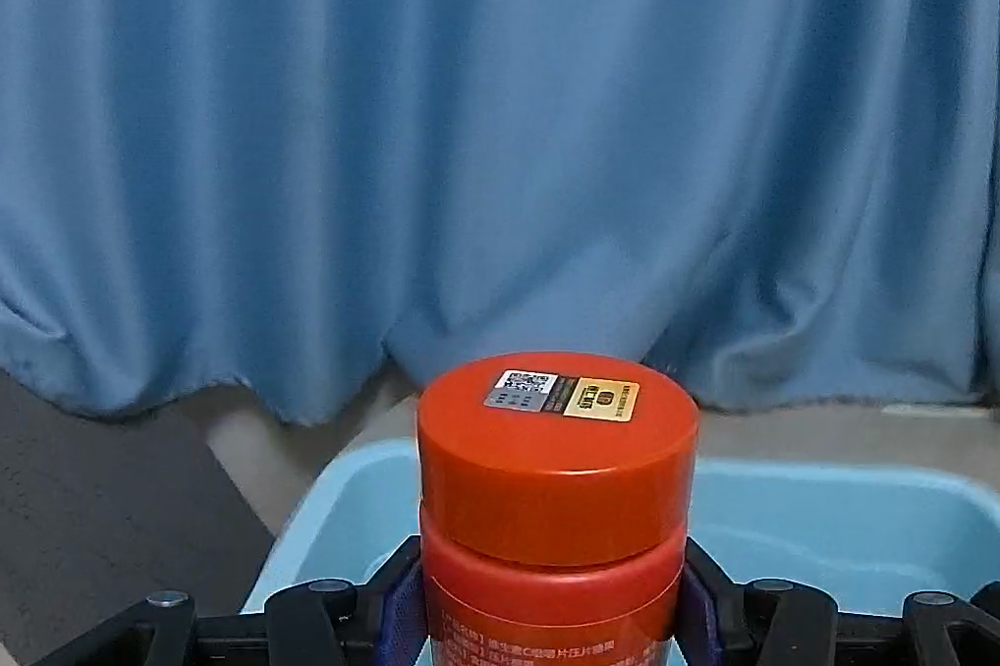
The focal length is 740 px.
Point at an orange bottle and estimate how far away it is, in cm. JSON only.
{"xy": [553, 461], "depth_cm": 9.9}
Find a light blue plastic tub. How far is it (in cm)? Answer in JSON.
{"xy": [869, 536], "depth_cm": 32.9}
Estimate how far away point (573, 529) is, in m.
0.10
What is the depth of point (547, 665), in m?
0.11
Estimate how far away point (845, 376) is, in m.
0.83
